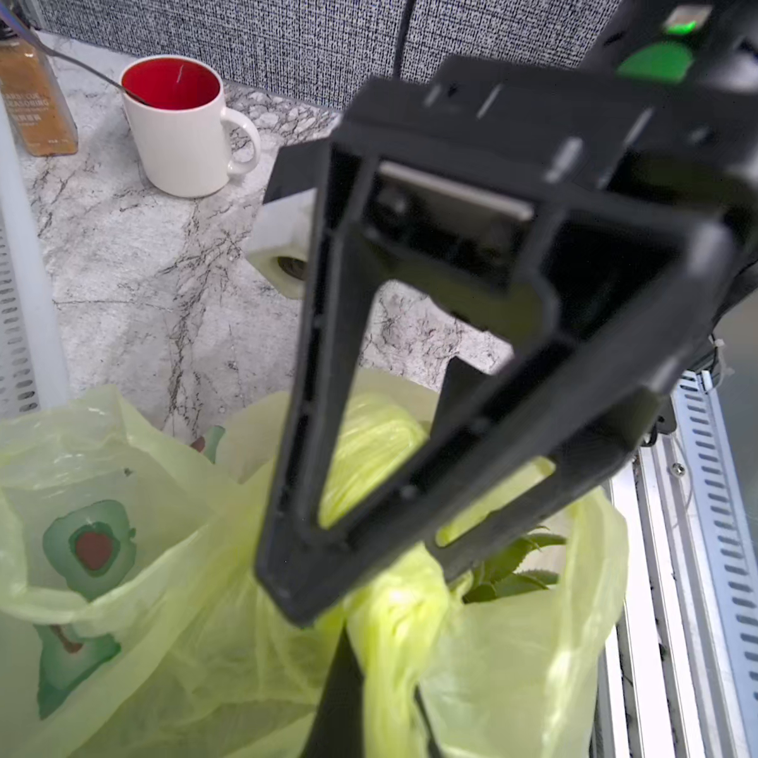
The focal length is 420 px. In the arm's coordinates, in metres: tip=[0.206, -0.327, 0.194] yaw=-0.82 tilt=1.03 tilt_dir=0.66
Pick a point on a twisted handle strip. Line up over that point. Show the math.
Twisted handle strip: at (391, 616)
Where the gripper would land: (314, 650)
Offset right in the picture ≈ 0.002 m
Offset up in the picture ≈ -0.001 m
Picture right, in the arm's axes = (cos(yaw), sin(yaw)) = (cos(-0.82), sin(-0.82)) = (0.682, -0.731)
Picture up, in the arm's axes = (-sin(yaw), cos(yaw)) = (0.731, 0.682)
Move = offset right × picture right + offset up × picture up = 0.002 × (0.682, -0.731) + (-0.001) × (0.731, 0.682) = (0.001, -0.002) m
Goal = tip + move = (0.206, -0.327) + (0.001, -0.002) = (0.207, -0.329) m
Distance to move = √(0.001² + (-0.002)²) = 0.002 m
Lined up to begin with (within 0.02 m)? 0.002 < 0.02, so yes
